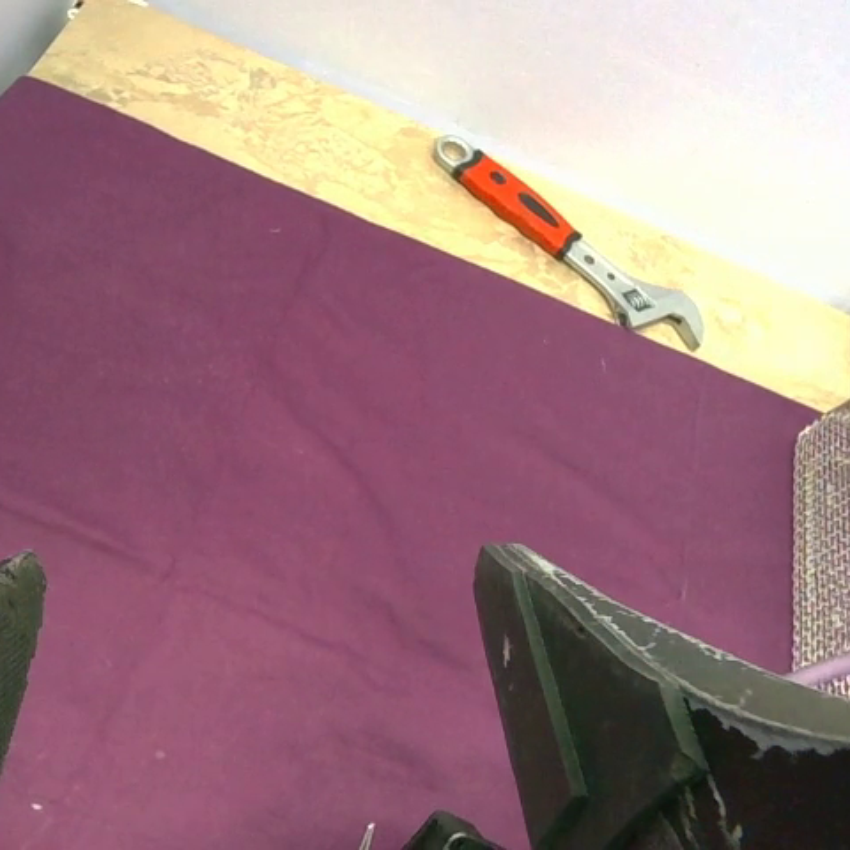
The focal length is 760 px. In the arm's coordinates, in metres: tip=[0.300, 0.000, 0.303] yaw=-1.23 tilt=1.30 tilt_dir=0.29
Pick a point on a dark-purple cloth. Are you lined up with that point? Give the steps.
Dark-purple cloth: at (147, 376)
Going straight down, the gripper lands at: (185, 712)
Gap right in the picture ~ -0.039 m
Gap up in the picture ~ 0.196 m
Picture right, in the arm's axes = (cos(yaw), sin(yaw)) = (cos(-1.23), sin(-1.23)) = (0.334, -0.942)
Picture up, in the arm's axes = (-sin(yaw), cos(yaw)) = (0.942, 0.334)
Move = gap right * picture right + gap up * picture up = -0.039 * (0.334, -0.942) + 0.196 * (0.942, 0.334) = (0.172, 0.102) m
Goal = tip + move = (0.300, 0.000) + (0.172, 0.102) = (0.472, 0.102) m
Distance to move = sqrt(0.172**2 + 0.102**2) = 0.200 m
Lined up (within 0.02 m)? 0.200 >= 0.02, so no
